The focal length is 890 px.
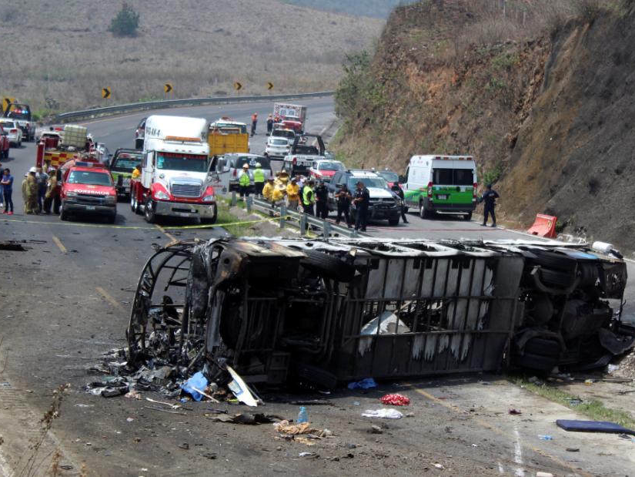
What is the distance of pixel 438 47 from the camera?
5496cm

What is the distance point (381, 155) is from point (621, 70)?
68.8 feet

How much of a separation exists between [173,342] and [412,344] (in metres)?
3.67

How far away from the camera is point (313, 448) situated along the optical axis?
10152 millimetres

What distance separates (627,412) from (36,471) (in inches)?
361

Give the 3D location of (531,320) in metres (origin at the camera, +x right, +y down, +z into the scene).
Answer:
(3.61, 1.38, 15.22)

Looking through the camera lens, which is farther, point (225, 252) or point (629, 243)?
point (629, 243)

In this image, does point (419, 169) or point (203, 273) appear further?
point (419, 169)

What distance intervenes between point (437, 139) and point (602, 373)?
32189 mm

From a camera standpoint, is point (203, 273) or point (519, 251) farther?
point (519, 251)

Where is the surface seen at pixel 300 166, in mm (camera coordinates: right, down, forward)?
(-855, -3606, 45057)

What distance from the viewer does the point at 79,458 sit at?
30.1 feet

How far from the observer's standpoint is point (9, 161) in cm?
5112

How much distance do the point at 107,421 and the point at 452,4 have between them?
177 ft

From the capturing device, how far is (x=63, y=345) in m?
14.5

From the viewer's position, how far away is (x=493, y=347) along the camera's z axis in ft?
48.5

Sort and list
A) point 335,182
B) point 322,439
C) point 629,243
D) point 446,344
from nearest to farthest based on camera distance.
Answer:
point 322,439
point 446,344
point 629,243
point 335,182

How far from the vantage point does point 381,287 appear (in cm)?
1335

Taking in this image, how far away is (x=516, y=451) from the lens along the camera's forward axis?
35.4 ft

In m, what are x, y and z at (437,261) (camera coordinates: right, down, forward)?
(1.84, 0.35, 13.77)

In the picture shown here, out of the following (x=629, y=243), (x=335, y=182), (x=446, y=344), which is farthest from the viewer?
(x=335, y=182)

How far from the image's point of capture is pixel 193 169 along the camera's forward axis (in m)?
31.7

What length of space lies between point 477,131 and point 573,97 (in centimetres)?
795
